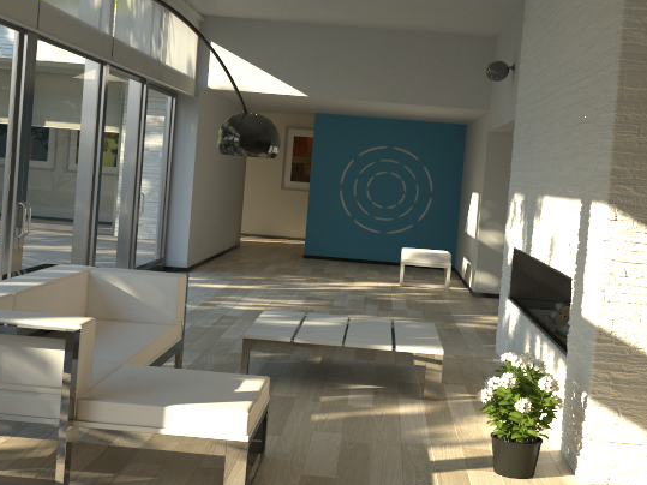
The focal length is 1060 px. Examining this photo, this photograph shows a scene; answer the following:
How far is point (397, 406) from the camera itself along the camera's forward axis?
6.23 meters

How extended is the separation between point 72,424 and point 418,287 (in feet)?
30.1

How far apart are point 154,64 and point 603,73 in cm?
611

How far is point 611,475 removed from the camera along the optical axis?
16.0 ft

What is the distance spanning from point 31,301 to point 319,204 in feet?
35.9

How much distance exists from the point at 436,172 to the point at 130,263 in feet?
21.2

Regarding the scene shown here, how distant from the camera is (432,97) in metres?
12.5

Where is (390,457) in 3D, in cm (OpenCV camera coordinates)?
(32, 102, 508)

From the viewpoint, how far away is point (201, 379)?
15.5ft

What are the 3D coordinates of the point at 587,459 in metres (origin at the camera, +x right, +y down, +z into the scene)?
(1.21, 0.99, 4.88)

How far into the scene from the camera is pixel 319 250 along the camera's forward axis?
52.8 ft

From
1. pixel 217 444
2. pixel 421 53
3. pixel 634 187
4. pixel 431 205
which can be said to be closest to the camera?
pixel 217 444

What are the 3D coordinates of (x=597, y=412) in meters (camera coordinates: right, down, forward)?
(1.25, 0.77, 4.86)

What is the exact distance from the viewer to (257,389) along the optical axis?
4.62 meters

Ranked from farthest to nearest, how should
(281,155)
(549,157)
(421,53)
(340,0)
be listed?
(281,155) > (421,53) > (340,0) > (549,157)

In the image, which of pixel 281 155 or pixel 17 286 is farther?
pixel 281 155

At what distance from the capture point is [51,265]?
6352 mm

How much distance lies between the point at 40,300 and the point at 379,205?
10.9m

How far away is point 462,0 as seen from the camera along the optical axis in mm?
9999

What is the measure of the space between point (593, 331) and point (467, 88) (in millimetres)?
7899

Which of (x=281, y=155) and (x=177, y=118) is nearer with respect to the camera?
(x=177, y=118)

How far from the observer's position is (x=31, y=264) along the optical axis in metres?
7.43
